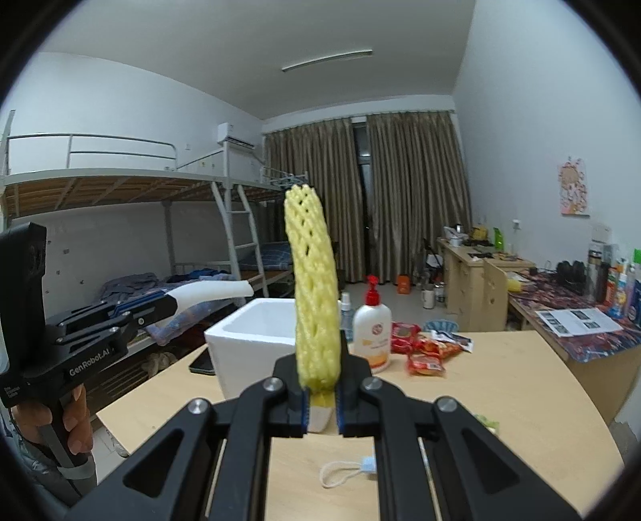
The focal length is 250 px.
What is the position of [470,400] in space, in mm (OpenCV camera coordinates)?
(245, 205, 308)

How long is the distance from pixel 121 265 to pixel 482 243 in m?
3.578

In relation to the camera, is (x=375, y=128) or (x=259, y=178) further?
(x=259, y=178)

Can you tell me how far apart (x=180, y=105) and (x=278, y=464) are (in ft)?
11.072

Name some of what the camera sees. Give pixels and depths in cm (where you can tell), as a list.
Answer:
- light wooden table (501, 385): 31.8 cm
- dark flat phone (202, 363): 46.7 cm
- yellow foam net sleeve (315, 289)

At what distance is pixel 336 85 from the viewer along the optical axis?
106.58 inches

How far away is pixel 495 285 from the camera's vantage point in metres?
0.822

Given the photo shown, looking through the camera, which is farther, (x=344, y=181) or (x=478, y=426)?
(x=344, y=181)

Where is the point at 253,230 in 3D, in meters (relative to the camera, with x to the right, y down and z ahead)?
(-0.606, -0.397, 2.149)

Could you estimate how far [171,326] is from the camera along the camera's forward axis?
1.211 meters

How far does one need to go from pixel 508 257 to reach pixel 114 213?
128.44 inches

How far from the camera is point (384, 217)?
334.9cm

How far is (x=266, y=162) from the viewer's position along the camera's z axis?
149.92 inches

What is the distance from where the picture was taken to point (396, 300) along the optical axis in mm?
2835

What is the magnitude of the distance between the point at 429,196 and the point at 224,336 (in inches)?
134.57

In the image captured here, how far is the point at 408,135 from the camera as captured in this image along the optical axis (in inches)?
116.91

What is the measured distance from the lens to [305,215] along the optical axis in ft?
0.348

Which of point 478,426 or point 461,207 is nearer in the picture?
point 478,426
